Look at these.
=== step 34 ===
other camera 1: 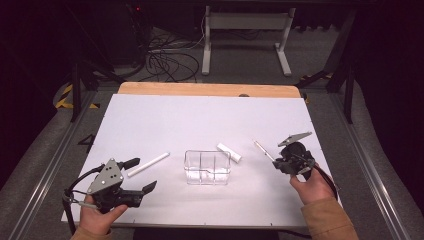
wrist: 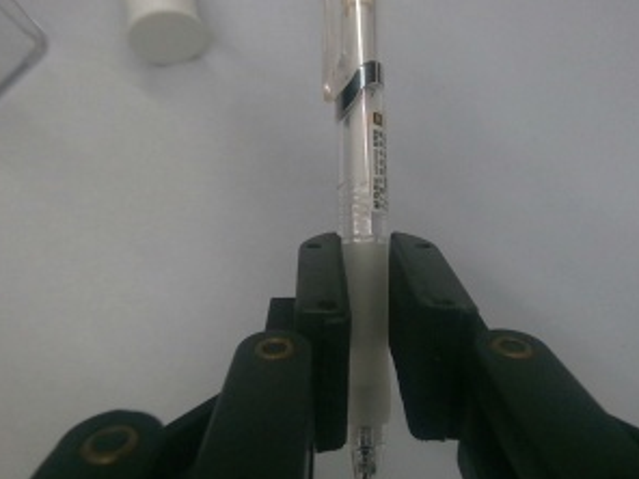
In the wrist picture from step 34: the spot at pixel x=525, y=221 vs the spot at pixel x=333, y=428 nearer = spot at pixel x=333, y=428
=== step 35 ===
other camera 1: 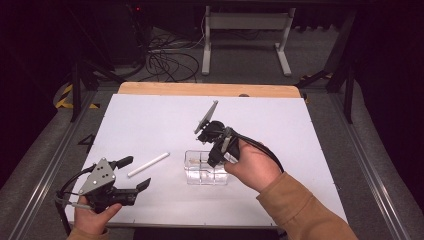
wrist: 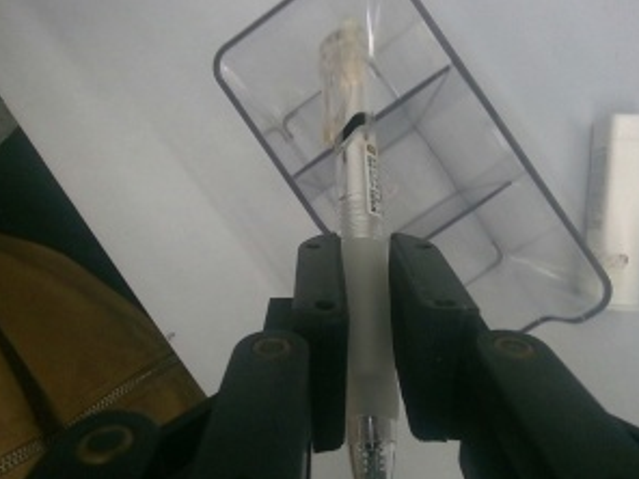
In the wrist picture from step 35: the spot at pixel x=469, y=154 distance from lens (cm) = 23.4
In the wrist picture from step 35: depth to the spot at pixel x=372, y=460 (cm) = 9.5
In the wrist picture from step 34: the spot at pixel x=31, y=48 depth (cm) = 17.1
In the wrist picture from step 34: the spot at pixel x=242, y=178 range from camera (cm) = 16.4
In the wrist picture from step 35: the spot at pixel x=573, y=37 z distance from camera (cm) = 22.7
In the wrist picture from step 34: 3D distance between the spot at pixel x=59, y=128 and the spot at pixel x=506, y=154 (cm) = 16.0
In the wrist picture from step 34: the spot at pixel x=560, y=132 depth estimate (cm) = 17.3
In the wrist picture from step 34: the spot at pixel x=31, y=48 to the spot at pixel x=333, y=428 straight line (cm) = 17.7
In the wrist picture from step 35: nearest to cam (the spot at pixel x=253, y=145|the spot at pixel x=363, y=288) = spot at pixel x=363, y=288
